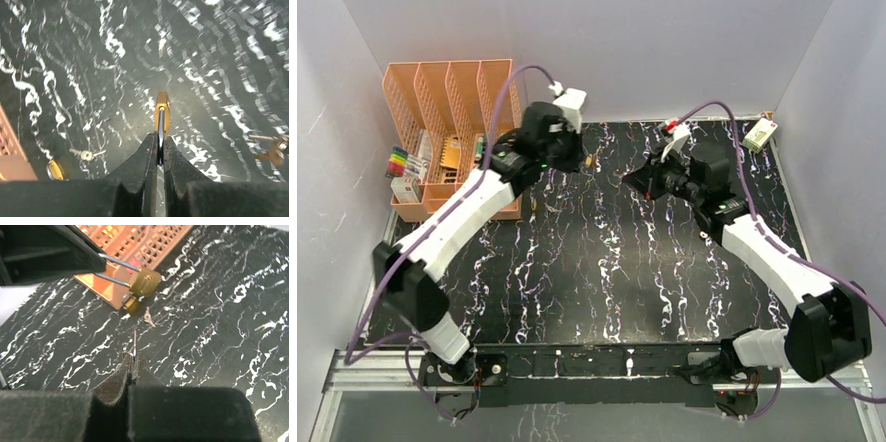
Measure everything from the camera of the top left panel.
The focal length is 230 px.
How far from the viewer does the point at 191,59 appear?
0.424 m

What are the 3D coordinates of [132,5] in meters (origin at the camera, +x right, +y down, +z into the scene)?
(-0.022, -0.197, 0.437)

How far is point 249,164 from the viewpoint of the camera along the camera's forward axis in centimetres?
39.6

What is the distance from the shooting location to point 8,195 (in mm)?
34

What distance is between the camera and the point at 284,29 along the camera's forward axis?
1.450 ft

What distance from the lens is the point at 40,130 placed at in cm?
39.4

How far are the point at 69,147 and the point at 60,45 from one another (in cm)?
18.3

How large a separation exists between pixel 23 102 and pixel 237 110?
381 mm

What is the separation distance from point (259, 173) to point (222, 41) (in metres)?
0.260

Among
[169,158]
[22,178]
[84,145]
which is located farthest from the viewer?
[84,145]

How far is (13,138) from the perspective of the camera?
0.384m

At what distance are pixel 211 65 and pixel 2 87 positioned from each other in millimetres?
372

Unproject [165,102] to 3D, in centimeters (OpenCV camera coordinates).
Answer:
(1.7, -0.4, 17.7)

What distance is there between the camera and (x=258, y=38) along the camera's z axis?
0.436m

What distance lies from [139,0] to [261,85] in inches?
11.40

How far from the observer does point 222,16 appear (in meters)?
0.441

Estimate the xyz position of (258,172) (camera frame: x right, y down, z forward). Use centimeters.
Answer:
(20.7, 11.6, 39.5)

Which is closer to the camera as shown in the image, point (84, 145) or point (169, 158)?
point (169, 158)

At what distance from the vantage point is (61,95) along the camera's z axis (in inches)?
15.96

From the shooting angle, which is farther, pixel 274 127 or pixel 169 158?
pixel 274 127

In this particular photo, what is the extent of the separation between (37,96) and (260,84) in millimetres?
409

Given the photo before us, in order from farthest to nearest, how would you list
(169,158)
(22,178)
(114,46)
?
(114,46) → (22,178) → (169,158)

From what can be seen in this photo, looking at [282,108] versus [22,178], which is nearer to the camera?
[22,178]
